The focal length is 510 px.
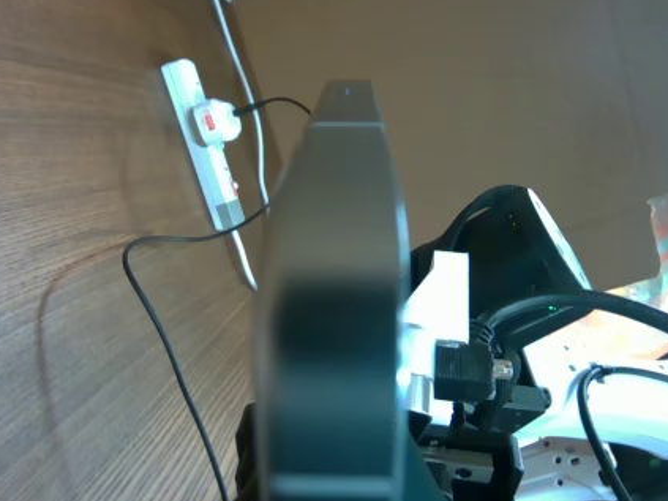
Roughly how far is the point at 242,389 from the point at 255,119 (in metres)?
0.504

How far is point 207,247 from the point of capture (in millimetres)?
586

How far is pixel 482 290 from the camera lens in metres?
0.219

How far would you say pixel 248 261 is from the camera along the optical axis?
2.267 ft

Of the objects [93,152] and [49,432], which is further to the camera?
[93,152]

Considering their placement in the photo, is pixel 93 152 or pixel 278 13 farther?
pixel 278 13

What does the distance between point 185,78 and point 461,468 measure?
0.551m

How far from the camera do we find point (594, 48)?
0.877m

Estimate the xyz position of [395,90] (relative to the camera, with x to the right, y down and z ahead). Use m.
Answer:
(0.114, -0.294, 0.935)

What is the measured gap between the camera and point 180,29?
0.681 meters

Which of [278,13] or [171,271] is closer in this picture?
[171,271]

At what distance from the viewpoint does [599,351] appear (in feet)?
1.095

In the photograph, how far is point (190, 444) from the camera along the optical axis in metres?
0.447

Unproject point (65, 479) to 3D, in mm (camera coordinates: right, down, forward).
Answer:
(-160, 137, 310)

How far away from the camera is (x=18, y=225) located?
1.075 ft

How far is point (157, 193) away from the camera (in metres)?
0.509

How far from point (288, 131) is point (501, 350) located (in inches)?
31.89

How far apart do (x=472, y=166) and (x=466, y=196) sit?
0.189 ft

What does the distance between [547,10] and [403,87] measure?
0.914 ft

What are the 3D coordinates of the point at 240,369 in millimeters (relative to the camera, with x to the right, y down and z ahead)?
(-105, 134, 584)

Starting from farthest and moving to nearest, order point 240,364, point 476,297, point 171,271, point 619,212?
point 619,212, point 240,364, point 171,271, point 476,297

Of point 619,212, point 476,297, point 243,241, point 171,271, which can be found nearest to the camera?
point 476,297

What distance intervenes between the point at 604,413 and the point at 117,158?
42.9 cm
